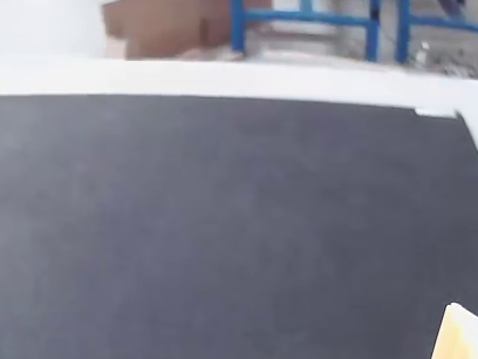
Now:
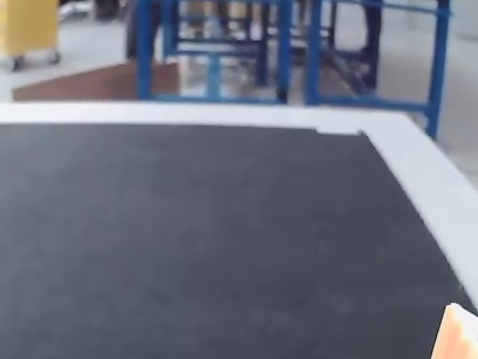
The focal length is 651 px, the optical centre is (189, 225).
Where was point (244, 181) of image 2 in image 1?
[340, 182]
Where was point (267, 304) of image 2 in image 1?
[355, 350]
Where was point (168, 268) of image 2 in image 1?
[263, 300]
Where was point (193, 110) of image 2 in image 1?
[288, 77]
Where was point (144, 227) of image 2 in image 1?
[241, 244]
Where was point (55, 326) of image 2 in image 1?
out of view
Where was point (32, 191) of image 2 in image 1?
[127, 192]
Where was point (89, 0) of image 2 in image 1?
out of view
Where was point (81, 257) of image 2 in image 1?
[178, 284]
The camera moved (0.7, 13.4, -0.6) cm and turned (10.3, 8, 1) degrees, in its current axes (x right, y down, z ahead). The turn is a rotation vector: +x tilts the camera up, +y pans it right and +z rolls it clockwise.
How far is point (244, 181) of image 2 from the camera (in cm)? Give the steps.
In image 1: (340, 182)
Lens distortion: small
Corrected for the turn = (340, 182) rotated by (-10.3, -8, -1) degrees = (247, 297)
Shift in y = 297 − 181 = 116 px
Pixels from centre = 297 − 225 = 72 px
Depth = (focal length × move down − pixels from centre × move ahead) ÷ shift = (651 × 13.4 − 72 × (-0.6)) ÷ 116 = (8723.4 − (-43.2)) ÷ 116 = 8766.6 ÷ 116 = 75.6 cm
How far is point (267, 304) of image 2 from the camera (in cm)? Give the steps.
In image 1: (355, 350)
Lens distortion: too large to triangulate
Depth ≈ 52.3 cm
